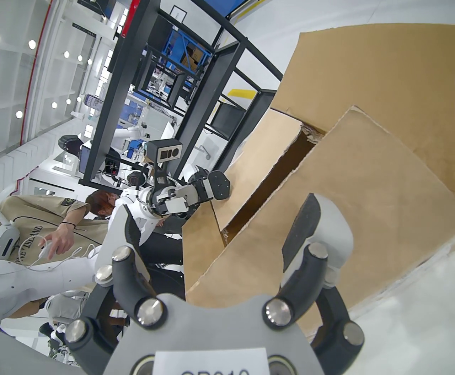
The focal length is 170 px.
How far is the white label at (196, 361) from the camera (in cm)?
5.0
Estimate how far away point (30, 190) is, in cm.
323.7
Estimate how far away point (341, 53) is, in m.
0.20
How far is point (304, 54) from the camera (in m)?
0.25
